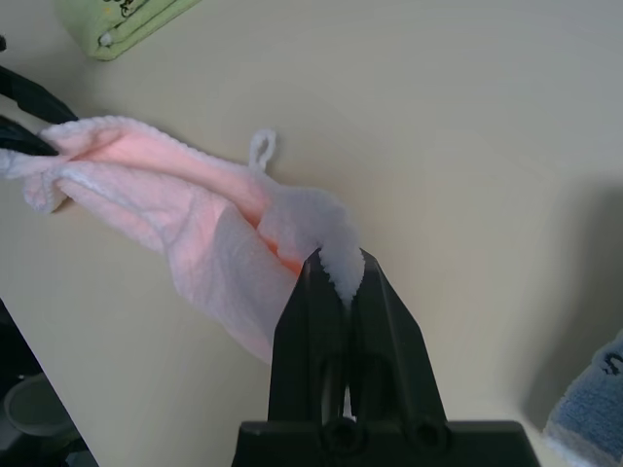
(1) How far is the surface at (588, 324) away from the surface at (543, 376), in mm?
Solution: 41 mm
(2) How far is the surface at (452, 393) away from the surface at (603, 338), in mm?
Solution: 92 mm
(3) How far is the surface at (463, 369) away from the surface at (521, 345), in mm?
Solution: 37 mm
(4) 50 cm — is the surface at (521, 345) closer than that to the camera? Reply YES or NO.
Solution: YES
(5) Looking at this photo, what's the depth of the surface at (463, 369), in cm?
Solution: 23.9 cm
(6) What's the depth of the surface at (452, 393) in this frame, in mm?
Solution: 236 mm
